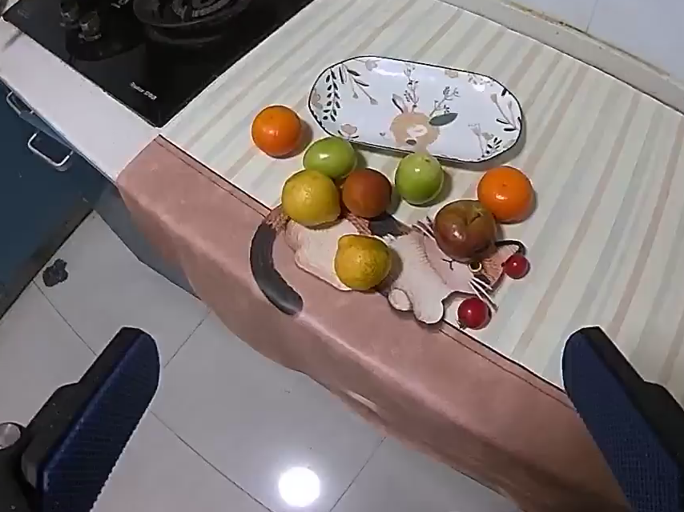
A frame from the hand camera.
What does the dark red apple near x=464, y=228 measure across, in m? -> around 0.067 m
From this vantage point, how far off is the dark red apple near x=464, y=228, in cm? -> around 49.9 cm
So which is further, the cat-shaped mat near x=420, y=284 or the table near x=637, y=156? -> the table
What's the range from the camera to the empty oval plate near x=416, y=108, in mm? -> around 652 mm
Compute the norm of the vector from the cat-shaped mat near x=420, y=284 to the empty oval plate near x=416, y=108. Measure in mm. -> around 249 mm
